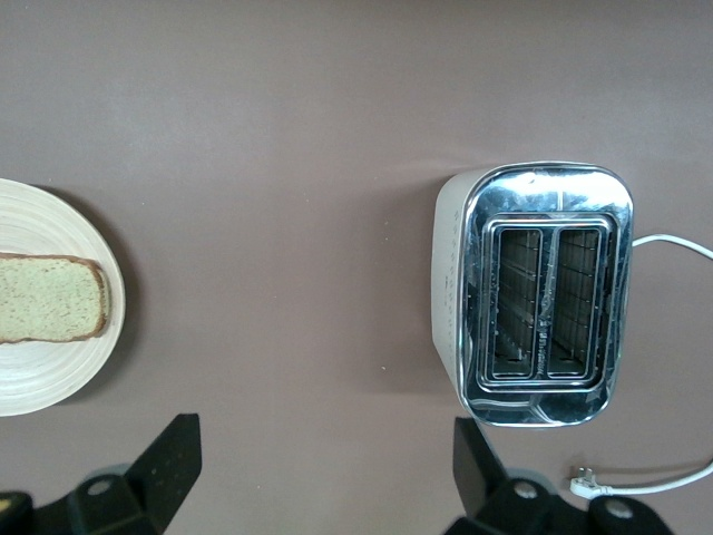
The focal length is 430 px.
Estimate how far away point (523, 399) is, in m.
0.404
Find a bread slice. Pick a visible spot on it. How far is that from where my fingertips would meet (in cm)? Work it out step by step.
Where the fingertips would meet: at (330, 426), depth ≈ 16.4 cm
Bread slice: at (52, 295), depth ≈ 54.9 cm
Ahead = object depth − fingertip depth = 54.9 − 16.4 = 38.5 cm
Right of the fingertips ≈ -38.4 cm
Down from the fingertips ≈ -2.6 cm
Straight-line distance = √(ahead² + right² + down²) = √(38.5² + (-38.4)² + (-2.6)²) = 54.4 cm
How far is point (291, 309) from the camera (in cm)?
57.7
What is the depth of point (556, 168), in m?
0.370
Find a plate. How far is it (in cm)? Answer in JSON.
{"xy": [40, 372], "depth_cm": 58.7}
